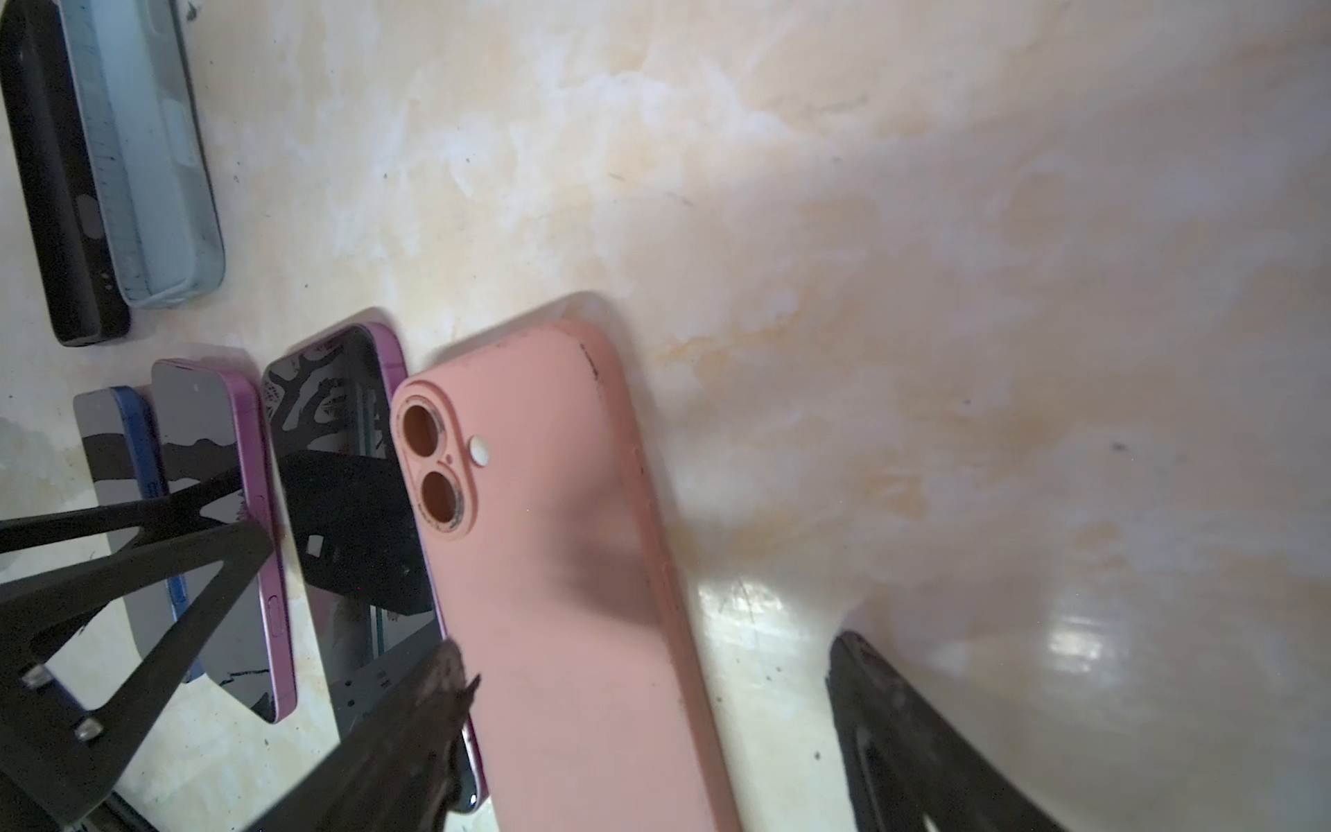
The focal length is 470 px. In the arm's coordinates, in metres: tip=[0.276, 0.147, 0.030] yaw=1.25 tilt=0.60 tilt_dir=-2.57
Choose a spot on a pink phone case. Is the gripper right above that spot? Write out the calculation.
Pink phone case: pixel (547, 556)
Going straight down, the gripper lands at: (665, 629)
Offset right in the picture ≈ -0.033 m
Offset up in the picture ≈ 0.010 m
Picture right, in the arm's axes = (cos(yaw), sin(yaw)) = (cos(1.25), sin(1.25)) = (0.315, 0.949)
Picture up, in the arm's axes = (-sin(yaw), cos(yaw)) = (-0.949, 0.315)
Move = offset right × picture right + offset up × picture up = -0.033 × (0.315, 0.949) + 0.010 × (-0.949, 0.315) = (-0.020, -0.028) m
Target = tip + move = (0.276, 0.147) + (-0.020, -0.028) = (0.256, 0.119) m
Length of the move = √((-0.020)² + (-0.028)²) = 0.034 m
Lined up (within 0.02 m)? 0.034 ≥ 0.02, so no
